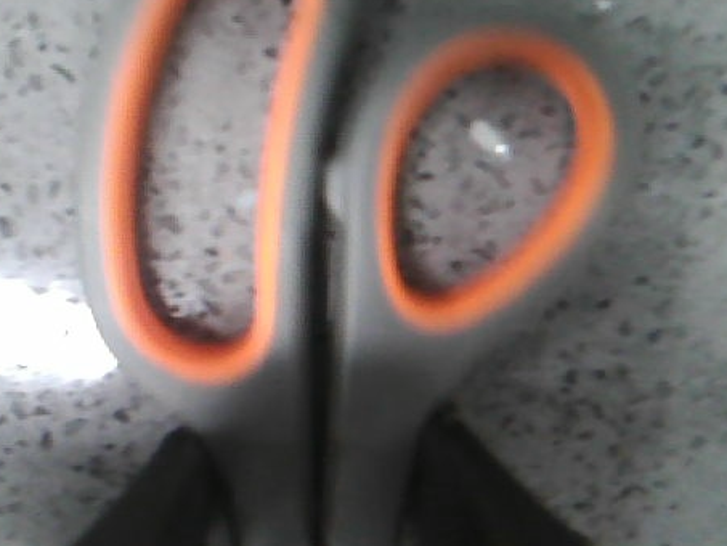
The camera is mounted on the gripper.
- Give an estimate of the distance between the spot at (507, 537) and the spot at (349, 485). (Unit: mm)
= 45
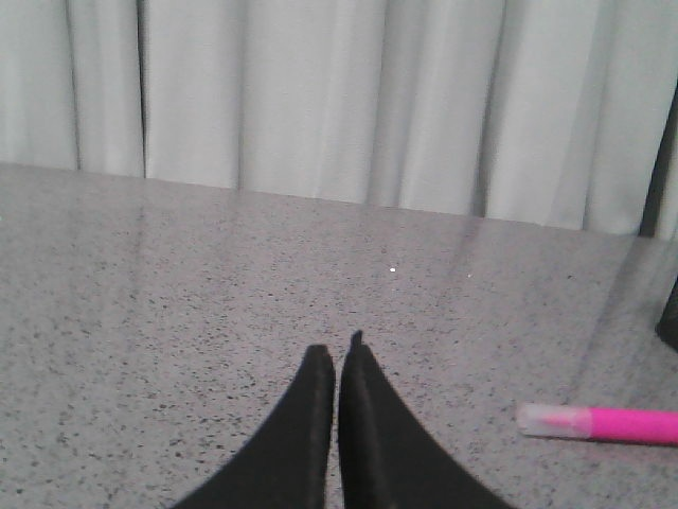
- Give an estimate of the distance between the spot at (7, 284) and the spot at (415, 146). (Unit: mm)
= 443
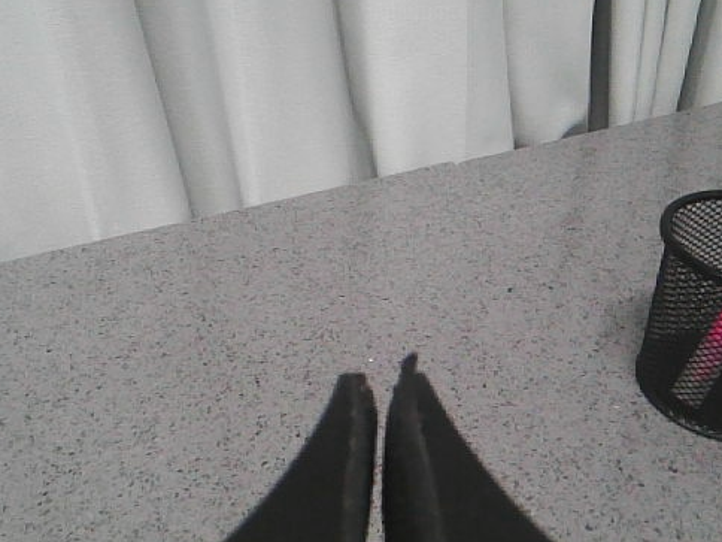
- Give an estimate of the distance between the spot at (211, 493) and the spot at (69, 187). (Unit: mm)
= 261
